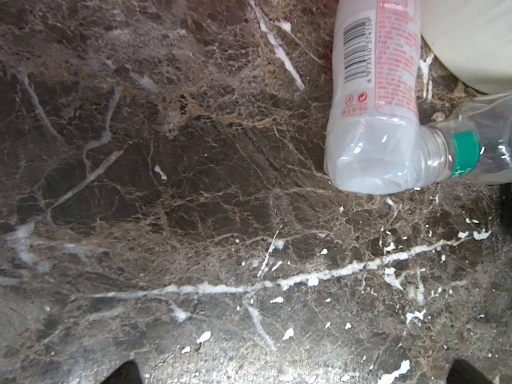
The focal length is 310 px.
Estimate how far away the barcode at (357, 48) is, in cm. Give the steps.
Physical size ≈ 3.5 cm
Opposite edges: (357, 20), (357, 78)
Apparent size = 78 - 20 = 58 px
Depth = focal length * physical size / apparent size = 310 * 3.5 / 58 = 18.7 cm
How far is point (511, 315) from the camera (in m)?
0.279
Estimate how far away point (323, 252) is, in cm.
21.8
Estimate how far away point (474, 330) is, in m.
0.263
